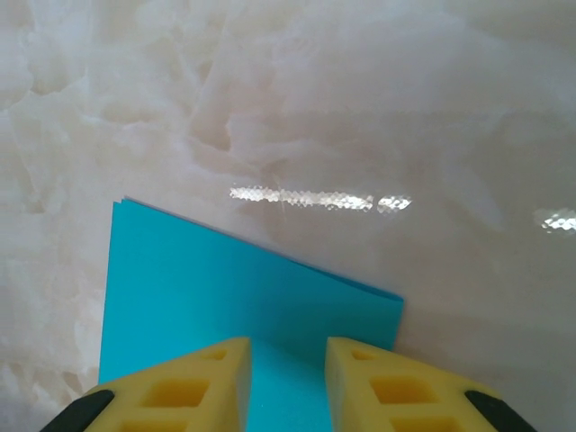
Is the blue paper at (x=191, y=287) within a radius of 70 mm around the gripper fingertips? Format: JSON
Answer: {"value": true}
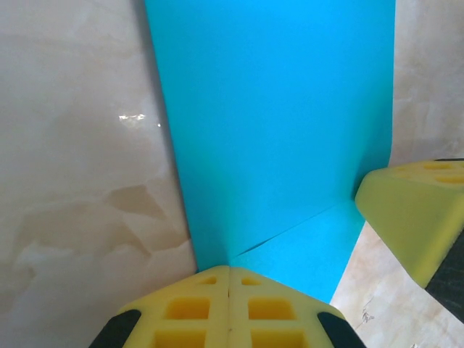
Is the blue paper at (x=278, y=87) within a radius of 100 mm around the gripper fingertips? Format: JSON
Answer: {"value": true}
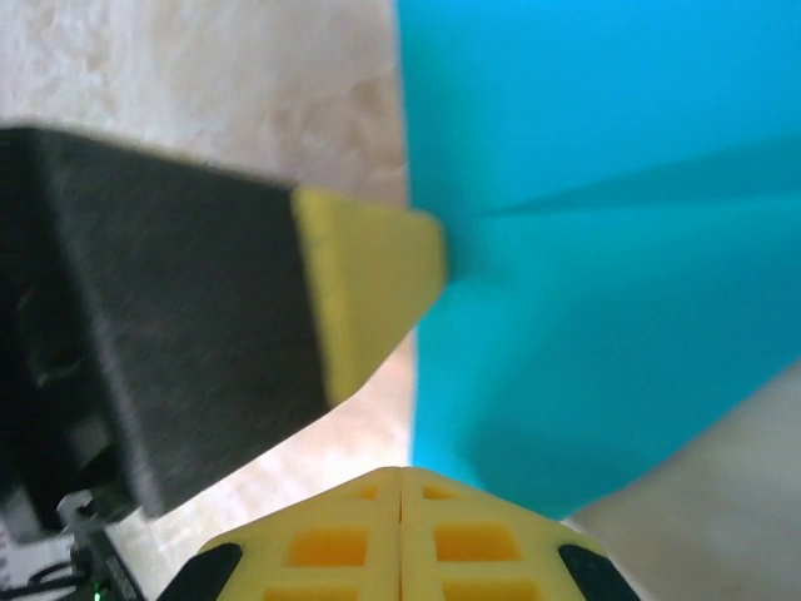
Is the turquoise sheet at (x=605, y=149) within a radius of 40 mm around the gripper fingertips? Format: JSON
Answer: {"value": false}
